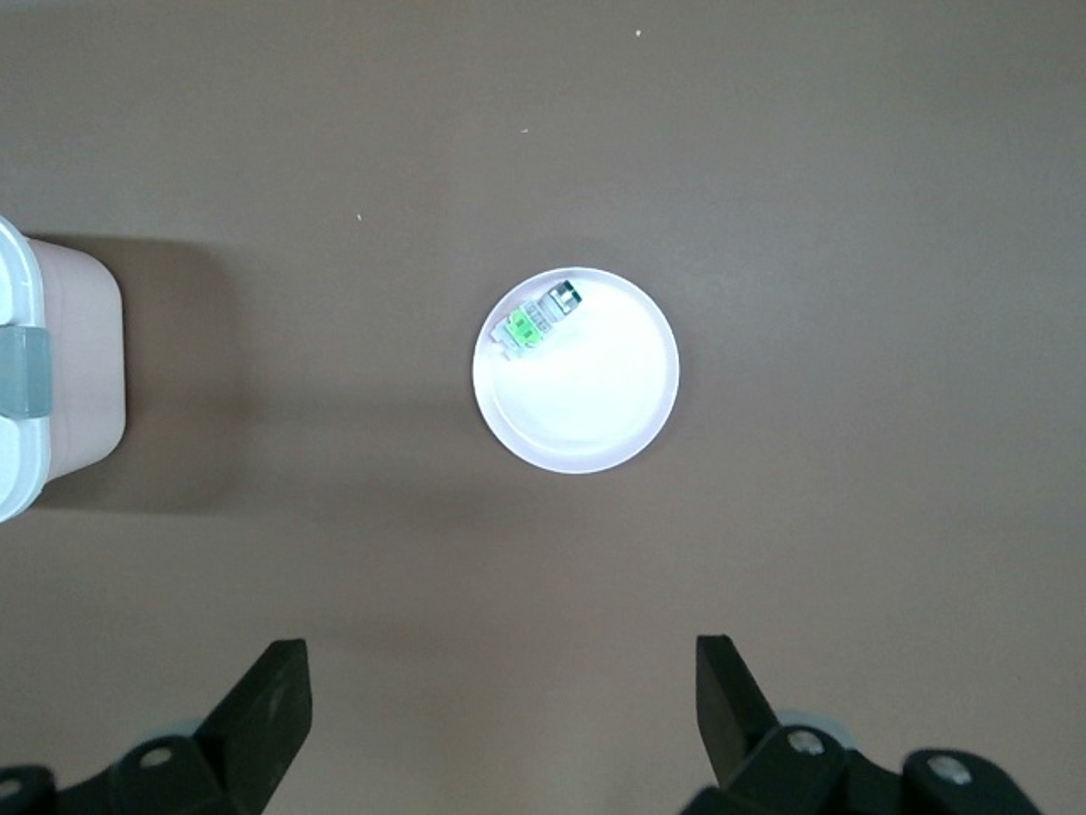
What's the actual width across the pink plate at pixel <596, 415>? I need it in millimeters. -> 186 mm
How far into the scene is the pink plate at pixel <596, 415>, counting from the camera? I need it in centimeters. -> 60.5 cm
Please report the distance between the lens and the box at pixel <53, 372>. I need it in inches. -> 19.5 in
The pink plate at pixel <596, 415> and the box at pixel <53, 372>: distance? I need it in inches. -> 17.2 in
